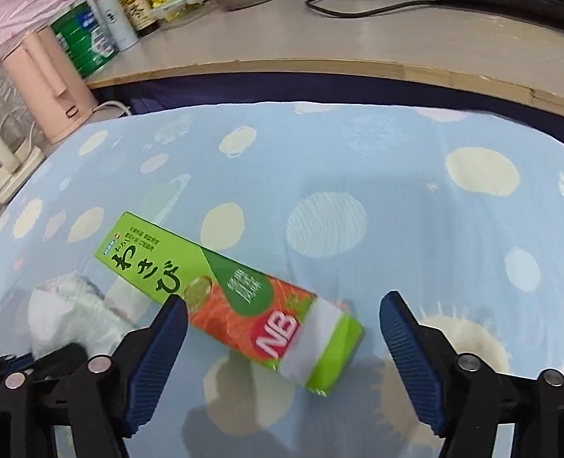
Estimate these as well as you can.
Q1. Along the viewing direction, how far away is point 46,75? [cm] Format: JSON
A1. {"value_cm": 43.3}

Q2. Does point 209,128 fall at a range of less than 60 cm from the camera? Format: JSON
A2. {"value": true}

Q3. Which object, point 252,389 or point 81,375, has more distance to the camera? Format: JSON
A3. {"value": "point 252,389"}

